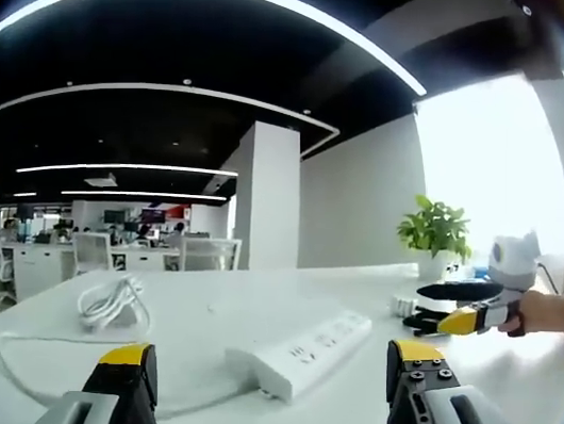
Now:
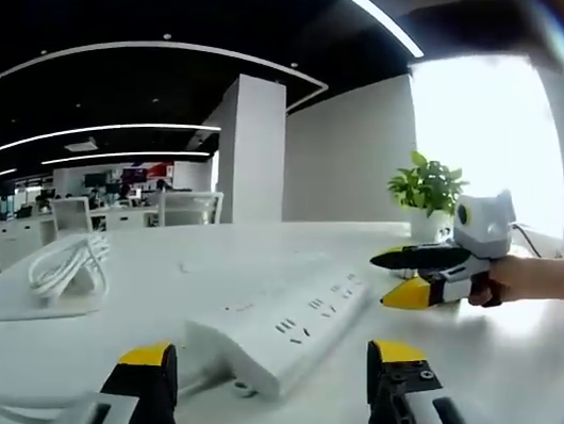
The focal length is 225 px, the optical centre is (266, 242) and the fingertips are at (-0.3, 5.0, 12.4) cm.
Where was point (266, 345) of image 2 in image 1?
[284, 362]
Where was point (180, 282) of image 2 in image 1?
[211, 321]
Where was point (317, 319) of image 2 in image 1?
[321, 348]
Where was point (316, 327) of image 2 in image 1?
[320, 353]
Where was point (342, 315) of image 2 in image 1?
[342, 346]
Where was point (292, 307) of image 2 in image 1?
[302, 339]
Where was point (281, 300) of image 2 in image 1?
[296, 335]
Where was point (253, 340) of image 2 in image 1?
[274, 359]
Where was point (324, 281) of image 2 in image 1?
[331, 321]
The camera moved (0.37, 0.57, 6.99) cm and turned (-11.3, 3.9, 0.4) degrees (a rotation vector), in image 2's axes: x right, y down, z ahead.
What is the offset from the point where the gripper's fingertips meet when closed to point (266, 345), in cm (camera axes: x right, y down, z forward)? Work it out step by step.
Match in image 1: (284, 362)
Lens distortion: too large to triangulate
Depth ≈ 13.4 cm
Right of the camera ≈ 0.0 cm
Down from the camera ≈ 6.6 cm
From the fingertips = (right, down, depth) - fingertips = (0.0, 6.6, 13.4) - (-0.3, 5.0, 12.4) = (0.3, 1.6, 1.0) cm
Would closing now pinch that exact spot? maybe
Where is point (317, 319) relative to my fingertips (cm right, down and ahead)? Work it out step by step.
Match in image 1: (321, 348)
Lens distortion: too large to triangulate
Depth ≈ 17.2 cm
Right of the camera ≈ 4.1 cm
Down from the camera ≈ 6.2 cm
From the fingertips = (right, down, depth) - fingertips = (4.1, 6.2, 17.2) - (-0.3, 5.0, 12.4) = (4.4, 1.2, 4.8) cm
Would closing now pinch that exact spot? no
